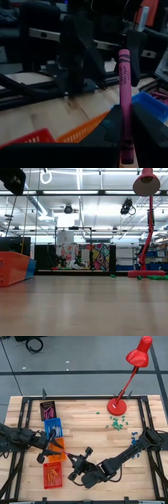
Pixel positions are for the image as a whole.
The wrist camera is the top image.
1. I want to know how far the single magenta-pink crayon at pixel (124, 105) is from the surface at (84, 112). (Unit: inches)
Roughly 14.3 inches.
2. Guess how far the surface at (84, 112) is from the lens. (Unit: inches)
Roughly 17.8 inches.
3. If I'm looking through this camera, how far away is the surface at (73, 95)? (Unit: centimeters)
Roughly 51.0 centimeters.
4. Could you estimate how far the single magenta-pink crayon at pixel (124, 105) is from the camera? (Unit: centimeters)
Roughly 9.6 centimeters.
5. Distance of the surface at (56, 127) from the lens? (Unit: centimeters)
Roughly 39.9 centimeters.
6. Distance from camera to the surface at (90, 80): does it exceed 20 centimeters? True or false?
True.
